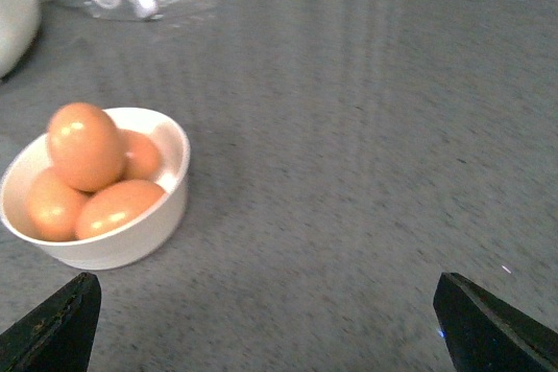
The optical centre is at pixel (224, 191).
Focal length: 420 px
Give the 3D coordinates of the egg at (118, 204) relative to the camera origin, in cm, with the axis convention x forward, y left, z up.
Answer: (23.3, 6.0, -0.7)
